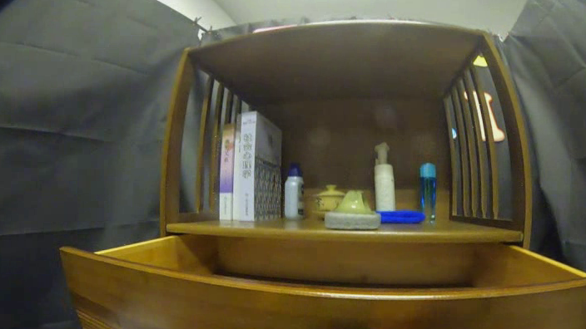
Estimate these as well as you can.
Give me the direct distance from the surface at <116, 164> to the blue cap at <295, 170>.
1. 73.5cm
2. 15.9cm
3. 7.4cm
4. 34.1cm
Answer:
1
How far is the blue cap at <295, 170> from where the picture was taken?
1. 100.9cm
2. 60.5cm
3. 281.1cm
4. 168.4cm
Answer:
2
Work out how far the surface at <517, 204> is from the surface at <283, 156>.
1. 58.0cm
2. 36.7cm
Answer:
1
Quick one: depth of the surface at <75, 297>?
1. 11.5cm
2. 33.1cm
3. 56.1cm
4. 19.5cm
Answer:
4
